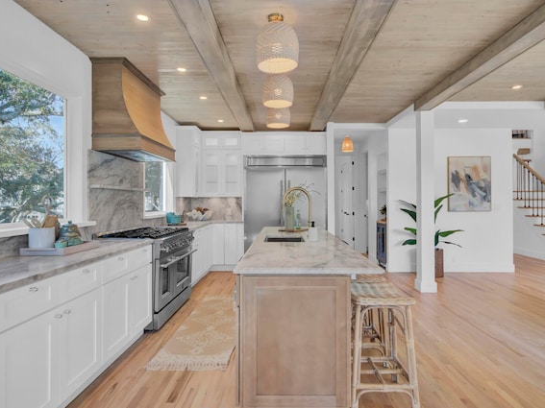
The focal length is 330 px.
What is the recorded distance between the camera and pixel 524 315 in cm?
353

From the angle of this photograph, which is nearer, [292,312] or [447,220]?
[292,312]

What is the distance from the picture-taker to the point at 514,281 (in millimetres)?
4988

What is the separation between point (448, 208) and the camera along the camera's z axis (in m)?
5.84

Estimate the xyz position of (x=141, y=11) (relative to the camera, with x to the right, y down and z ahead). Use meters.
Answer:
(-0.94, -1.40, 2.40)

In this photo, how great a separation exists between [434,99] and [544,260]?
5213mm

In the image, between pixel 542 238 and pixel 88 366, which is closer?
pixel 88 366

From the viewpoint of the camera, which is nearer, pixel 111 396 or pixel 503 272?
pixel 111 396

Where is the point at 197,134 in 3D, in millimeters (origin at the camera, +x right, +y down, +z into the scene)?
(-1334, -1238, 5894)

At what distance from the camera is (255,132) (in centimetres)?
612

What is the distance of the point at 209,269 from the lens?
18.6 feet

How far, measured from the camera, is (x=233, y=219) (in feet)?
20.8

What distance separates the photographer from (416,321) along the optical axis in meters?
3.39

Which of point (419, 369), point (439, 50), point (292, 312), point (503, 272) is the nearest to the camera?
point (292, 312)

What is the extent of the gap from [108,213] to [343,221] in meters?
5.83

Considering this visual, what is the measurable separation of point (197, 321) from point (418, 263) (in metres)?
3.10

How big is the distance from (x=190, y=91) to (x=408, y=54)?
2.56 meters

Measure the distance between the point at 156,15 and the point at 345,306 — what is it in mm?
2435

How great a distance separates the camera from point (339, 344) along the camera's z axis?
184cm

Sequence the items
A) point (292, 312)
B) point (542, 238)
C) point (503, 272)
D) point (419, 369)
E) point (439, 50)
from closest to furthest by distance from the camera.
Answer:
point (292, 312), point (419, 369), point (439, 50), point (503, 272), point (542, 238)

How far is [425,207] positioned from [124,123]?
153 inches

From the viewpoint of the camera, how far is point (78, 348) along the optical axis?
2.05 meters

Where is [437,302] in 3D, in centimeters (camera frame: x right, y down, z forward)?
(206, 123, 400)
